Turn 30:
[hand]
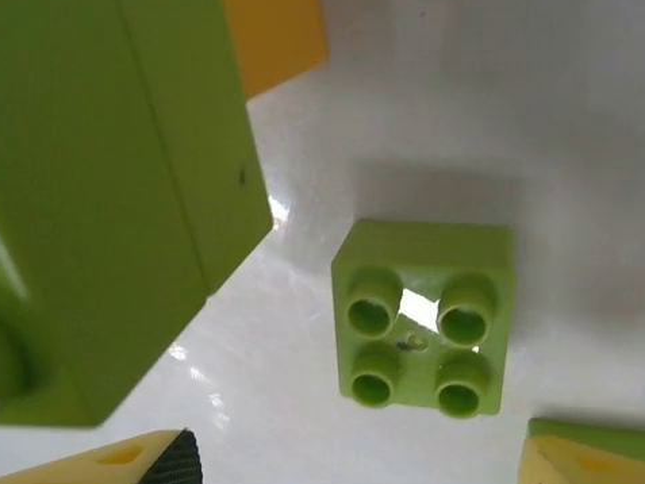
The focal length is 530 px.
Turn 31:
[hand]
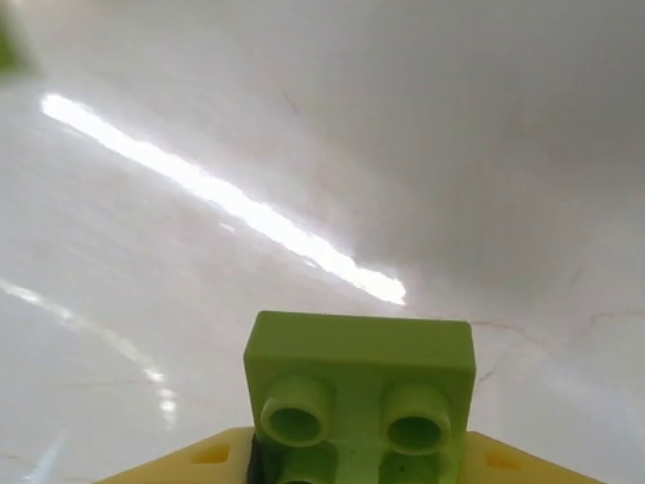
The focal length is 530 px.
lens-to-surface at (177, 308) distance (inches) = 7
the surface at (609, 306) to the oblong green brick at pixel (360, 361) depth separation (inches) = 3
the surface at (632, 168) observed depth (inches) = 5
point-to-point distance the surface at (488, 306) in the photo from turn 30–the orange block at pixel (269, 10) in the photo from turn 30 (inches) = 2
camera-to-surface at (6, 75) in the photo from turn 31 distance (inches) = 5
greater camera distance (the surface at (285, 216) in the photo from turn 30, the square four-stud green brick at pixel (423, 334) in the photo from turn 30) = surface at (285, 216) in the photo from turn 30
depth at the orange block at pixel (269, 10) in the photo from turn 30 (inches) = 3
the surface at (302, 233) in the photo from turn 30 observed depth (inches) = 5
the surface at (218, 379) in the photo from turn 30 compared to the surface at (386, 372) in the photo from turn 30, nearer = surface at (386, 372) in the photo from turn 30
